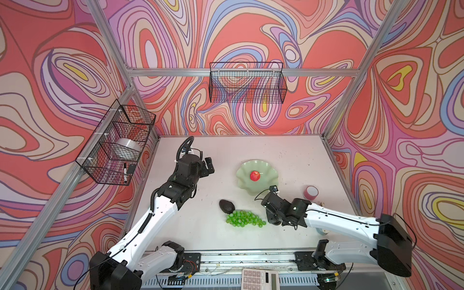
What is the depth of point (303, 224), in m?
0.566
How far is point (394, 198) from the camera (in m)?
0.743
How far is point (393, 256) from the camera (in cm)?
40.3
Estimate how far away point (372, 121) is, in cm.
85.5
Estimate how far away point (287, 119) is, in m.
1.193
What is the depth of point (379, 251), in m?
0.422
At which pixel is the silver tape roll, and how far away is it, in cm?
(133, 146), 74.8 cm
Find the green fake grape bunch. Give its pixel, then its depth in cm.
(239, 218), 83.7 cm
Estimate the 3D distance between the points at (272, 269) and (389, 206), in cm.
57.2
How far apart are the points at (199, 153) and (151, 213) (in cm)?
26.7
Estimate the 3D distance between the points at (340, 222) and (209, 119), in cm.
92.5
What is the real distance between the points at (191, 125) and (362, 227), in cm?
104.7
